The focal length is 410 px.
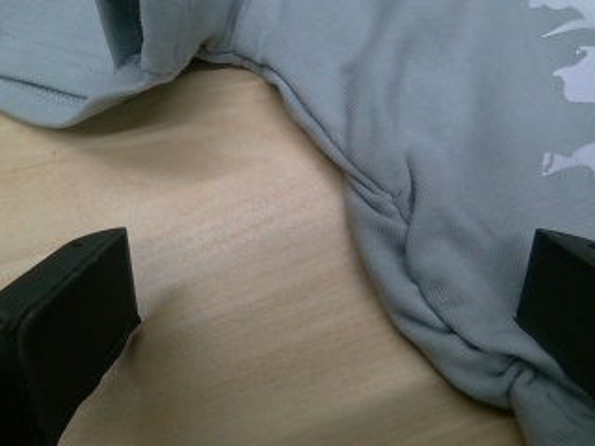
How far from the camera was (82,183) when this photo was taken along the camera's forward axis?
0.115 meters

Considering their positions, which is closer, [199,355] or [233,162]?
[199,355]

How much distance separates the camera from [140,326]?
98 millimetres

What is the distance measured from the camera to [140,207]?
11.2 cm

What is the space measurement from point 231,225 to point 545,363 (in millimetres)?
77

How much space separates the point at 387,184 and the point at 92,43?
0.104m

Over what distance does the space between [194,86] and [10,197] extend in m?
0.064

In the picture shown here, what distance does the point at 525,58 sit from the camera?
0.115 meters

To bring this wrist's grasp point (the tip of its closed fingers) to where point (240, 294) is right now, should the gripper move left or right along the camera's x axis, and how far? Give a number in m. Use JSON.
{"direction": "left", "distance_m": 0.022}

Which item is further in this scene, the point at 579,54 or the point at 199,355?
the point at 579,54

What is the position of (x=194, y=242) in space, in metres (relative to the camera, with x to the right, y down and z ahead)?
(-0.027, 0.005, 0.107)

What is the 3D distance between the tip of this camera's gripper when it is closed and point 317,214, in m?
0.011

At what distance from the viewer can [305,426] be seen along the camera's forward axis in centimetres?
8.8

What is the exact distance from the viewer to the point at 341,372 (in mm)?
93

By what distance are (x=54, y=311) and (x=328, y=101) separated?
0.079 meters

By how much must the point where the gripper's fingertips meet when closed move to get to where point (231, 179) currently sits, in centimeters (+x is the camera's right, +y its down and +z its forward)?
(-2.6, -2.0, 0.1)

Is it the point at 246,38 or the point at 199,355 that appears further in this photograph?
the point at 246,38

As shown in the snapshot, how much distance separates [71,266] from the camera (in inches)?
2.71

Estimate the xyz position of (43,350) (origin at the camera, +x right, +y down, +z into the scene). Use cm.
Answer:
(-3.8, 1.9, 5.9)

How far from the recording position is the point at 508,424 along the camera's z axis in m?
0.079

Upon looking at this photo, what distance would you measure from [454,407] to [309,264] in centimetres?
4.5

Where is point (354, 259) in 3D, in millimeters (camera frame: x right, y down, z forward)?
(14, 9, 100)

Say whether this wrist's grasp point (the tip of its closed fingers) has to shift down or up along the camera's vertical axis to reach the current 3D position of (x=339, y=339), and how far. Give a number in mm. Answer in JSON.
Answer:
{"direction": "down", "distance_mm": 20}

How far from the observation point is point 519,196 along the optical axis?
96 mm

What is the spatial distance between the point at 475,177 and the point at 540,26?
0.062m
